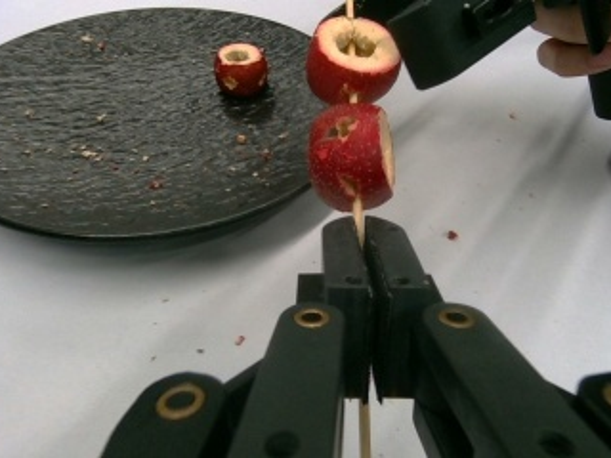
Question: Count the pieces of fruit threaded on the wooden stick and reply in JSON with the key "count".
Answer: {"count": 2}

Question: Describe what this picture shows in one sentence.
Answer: A black gripper holds a thin wooden skewer threaded with cored red fruit, while another piece of the fruit sits on a dark plate on a white surface.

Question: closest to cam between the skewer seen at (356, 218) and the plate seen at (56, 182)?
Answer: The skewer.

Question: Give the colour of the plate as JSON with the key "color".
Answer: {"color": "black"}

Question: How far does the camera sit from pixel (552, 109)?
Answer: 270 mm.

